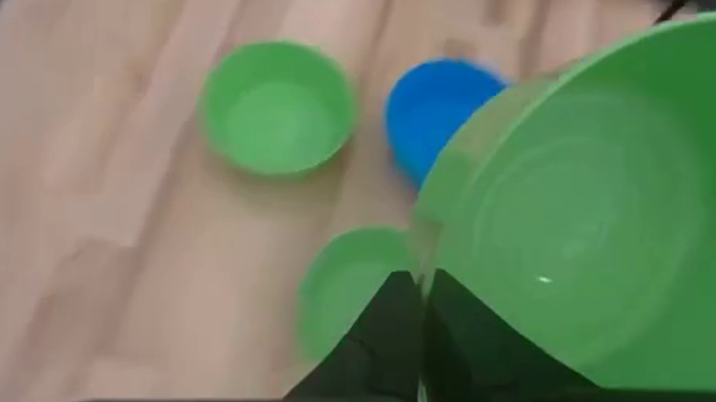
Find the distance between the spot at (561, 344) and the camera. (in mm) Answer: 155 mm
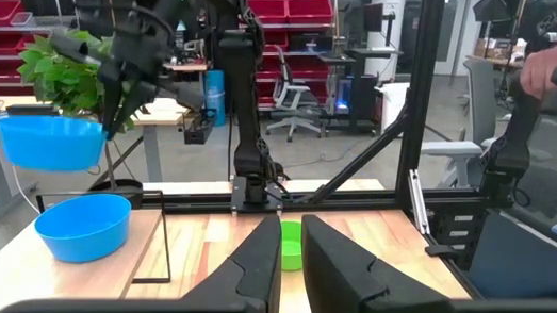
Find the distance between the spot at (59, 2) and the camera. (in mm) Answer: 4503 mm
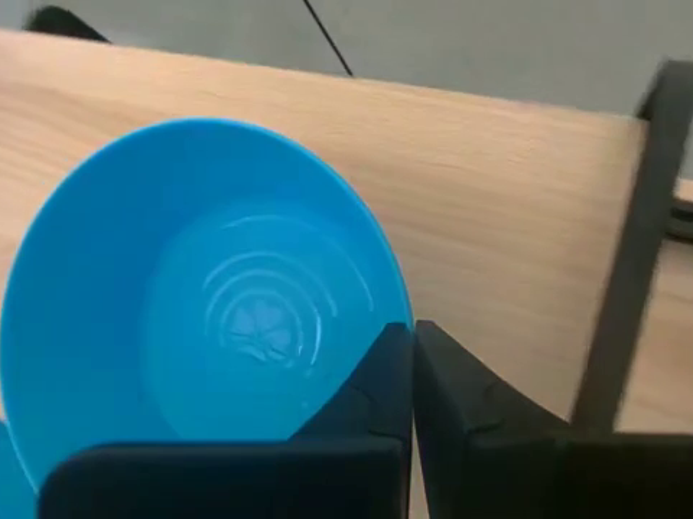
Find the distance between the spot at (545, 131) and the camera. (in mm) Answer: 167 mm
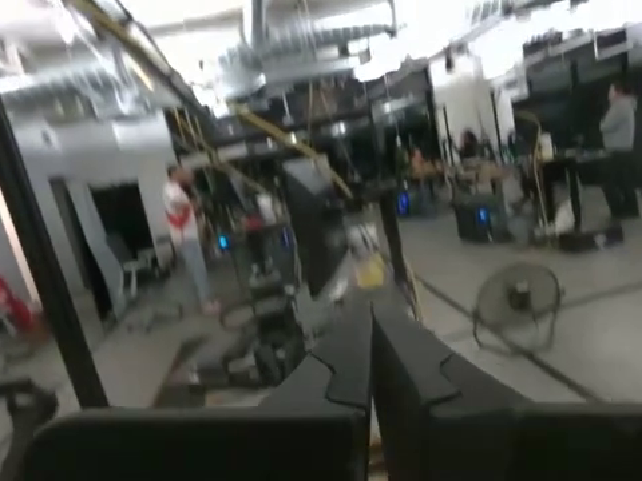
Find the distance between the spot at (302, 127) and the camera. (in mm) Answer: 5262 mm
